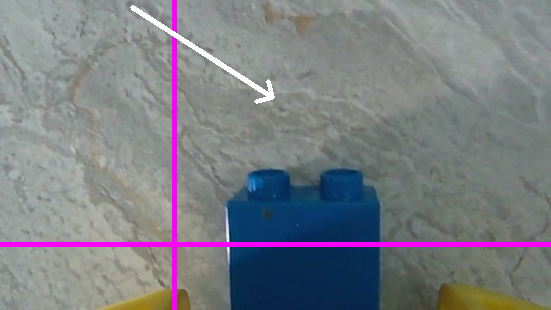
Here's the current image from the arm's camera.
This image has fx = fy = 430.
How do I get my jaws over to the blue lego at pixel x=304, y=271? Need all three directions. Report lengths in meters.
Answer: left 0.002 m, then up 0.010 m, then back 0.000 m
